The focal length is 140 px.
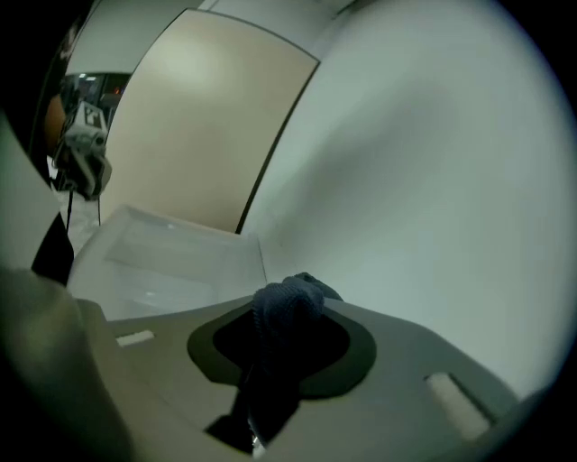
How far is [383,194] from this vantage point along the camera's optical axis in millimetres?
166

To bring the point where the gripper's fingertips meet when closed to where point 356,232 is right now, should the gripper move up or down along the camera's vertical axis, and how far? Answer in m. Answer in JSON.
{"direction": "up", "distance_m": 0.045}

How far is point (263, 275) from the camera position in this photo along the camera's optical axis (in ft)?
1.33

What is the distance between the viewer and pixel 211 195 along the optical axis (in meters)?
0.69

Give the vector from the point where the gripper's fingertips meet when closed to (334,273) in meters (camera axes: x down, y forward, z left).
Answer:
(0.024, 0.102, -0.086)

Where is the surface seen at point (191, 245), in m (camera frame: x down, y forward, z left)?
(0.062, 0.394, 0.312)

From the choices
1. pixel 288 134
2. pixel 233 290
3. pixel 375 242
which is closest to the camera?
pixel 375 242

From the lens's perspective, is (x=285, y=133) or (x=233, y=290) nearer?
(x=233, y=290)

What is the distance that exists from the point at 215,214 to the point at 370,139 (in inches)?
30.88

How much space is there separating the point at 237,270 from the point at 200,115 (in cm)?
76.5

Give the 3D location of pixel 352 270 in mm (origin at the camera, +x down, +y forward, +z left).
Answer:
(64, 184, -97)

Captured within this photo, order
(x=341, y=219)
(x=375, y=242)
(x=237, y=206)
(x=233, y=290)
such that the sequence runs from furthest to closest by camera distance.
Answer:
1. (x=237, y=206)
2. (x=233, y=290)
3. (x=341, y=219)
4. (x=375, y=242)

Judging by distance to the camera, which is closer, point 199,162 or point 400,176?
point 400,176

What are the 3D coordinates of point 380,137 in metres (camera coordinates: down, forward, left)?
(-0.154, 0.180, -0.161)

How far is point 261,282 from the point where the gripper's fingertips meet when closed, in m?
0.31

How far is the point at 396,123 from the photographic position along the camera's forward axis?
0.15 m

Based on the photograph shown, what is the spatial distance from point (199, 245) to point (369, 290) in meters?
0.47

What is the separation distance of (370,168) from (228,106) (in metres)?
0.76

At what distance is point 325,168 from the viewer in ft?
0.95

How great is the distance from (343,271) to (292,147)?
1.566 feet

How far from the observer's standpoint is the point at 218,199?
2.346 feet

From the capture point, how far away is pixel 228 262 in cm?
43.3

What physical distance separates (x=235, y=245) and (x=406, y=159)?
0.53 m

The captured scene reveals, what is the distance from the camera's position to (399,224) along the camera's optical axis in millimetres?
140

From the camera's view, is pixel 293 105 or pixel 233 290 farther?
pixel 293 105

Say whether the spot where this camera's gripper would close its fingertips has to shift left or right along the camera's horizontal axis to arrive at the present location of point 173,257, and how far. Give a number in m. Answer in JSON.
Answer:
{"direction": "left", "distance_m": 0.336}

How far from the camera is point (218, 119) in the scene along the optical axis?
1.788 feet
